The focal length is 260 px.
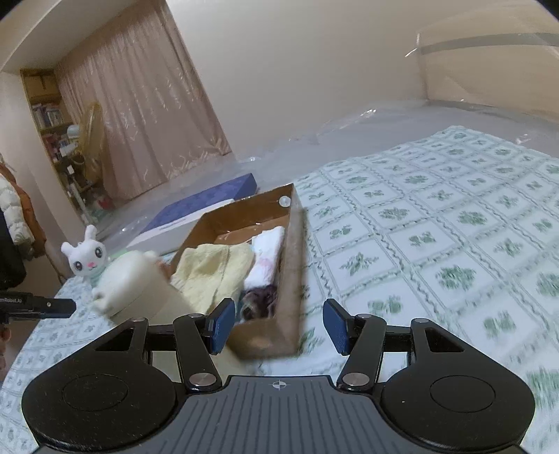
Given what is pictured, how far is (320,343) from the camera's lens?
0.863 feet

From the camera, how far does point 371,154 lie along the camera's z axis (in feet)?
2.251

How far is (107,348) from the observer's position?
0.066 meters

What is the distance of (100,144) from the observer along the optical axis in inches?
60.83

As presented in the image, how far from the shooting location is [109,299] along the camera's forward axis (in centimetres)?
15.2

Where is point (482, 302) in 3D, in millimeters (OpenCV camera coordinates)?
(216, 64, 210)

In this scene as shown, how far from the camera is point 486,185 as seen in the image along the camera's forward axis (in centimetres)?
36.4

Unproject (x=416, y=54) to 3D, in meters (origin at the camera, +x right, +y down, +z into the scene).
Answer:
(0.809, -1.100, 1.079)

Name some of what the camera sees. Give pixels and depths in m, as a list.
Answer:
- bed (436, 216): 0.355 m

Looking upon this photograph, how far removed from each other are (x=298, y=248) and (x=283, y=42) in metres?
1.244

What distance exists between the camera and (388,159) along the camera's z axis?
0.608m

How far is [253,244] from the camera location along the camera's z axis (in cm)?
42.1

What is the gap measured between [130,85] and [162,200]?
4.347 feet

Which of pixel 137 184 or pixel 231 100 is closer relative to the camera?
pixel 231 100

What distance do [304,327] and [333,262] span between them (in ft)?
0.361

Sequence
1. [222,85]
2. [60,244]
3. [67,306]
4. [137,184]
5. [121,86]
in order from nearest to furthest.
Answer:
[67,306], [222,85], [60,244], [121,86], [137,184]

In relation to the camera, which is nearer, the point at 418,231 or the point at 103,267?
the point at 418,231

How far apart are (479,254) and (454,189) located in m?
0.187
